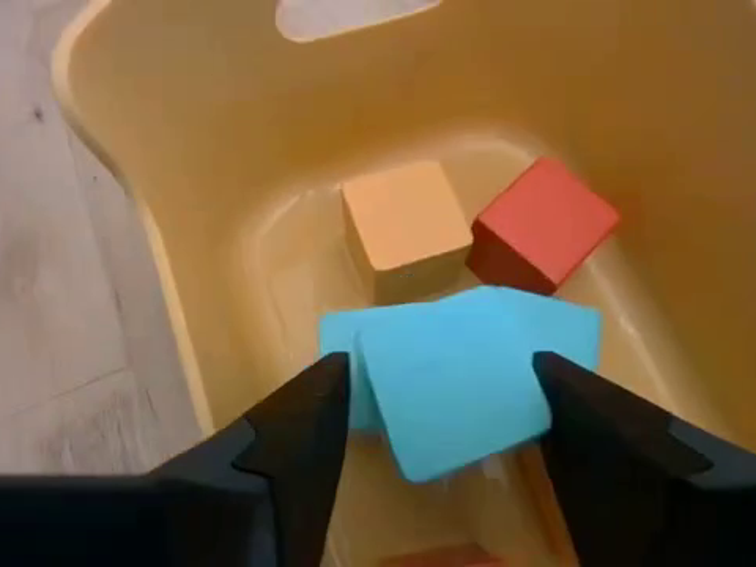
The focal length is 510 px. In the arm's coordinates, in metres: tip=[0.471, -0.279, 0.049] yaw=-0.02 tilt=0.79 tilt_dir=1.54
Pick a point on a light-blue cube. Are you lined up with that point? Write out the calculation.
Light-blue cube: at (460, 378)
Going straight down, the gripper lands at: (440, 374)
Gap right in the picture ≈ 0.003 m
Gap up in the picture ≈ -0.003 m
Picture right, in the arm's axes = (cos(yaw), sin(yaw)) = (cos(-0.02), sin(-0.02)) = (1.000, -0.020)
Picture up, in the arm's axes = (-sin(yaw), cos(yaw)) = (0.020, 1.000)
Move = gap right × picture right + gap up × picture up = 0.003 × (1.000, -0.020) + (-0.003) × (0.020, 1.000) = (0.003, -0.003) m
Target = tip + move = (0.471, -0.279) + (0.003, -0.003) = (0.474, -0.282) m
Length of the move = √(0.003² + (-0.003)²) = 0.004 m
Lined up (within 0.02 m)? 0.004 < 0.02, so yes
